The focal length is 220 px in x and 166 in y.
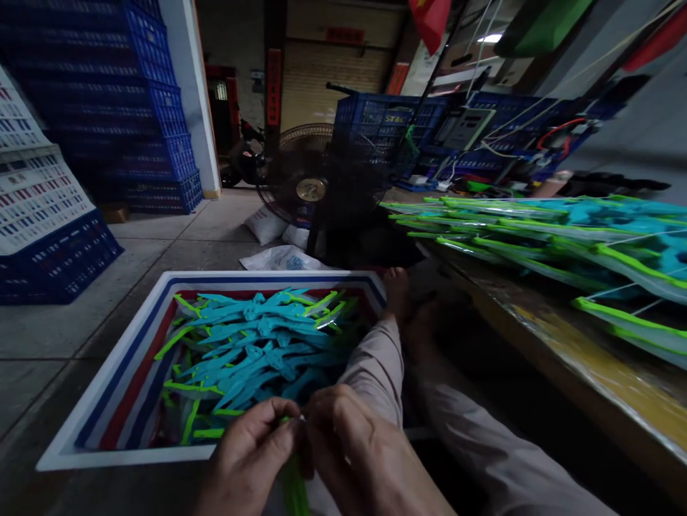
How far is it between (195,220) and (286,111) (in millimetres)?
4093

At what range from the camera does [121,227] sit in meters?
1.519

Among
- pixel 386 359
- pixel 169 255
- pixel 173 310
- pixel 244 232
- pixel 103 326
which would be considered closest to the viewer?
pixel 386 359

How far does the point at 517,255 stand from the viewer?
609 millimetres

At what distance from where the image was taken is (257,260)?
4.603 ft

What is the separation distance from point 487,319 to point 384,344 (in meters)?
0.226

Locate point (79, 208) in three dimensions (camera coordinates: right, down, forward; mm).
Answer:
(-1430, -361, 900)

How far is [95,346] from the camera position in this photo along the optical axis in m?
0.749

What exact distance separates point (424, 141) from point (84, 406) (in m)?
1.787

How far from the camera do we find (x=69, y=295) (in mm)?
886

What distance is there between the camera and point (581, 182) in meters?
2.292

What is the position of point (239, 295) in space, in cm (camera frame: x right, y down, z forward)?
(-43.4, 20.9, 85.7)

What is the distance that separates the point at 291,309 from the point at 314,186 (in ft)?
1.941

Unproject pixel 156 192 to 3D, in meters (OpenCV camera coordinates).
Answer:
(-1.754, -0.826, 1.739)

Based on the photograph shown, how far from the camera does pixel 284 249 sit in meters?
1.394

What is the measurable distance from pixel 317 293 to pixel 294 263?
32.6 centimetres

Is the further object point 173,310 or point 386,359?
point 173,310

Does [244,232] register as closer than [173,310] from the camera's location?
No

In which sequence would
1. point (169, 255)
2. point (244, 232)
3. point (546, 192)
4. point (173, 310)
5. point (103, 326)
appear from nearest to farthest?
point (173, 310), point (103, 326), point (169, 255), point (546, 192), point (244, 232)

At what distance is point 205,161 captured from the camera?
1.995 m

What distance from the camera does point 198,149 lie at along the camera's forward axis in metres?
1.872

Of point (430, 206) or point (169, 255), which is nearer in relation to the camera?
point (430, 206)

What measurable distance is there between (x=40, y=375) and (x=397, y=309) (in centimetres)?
140.3
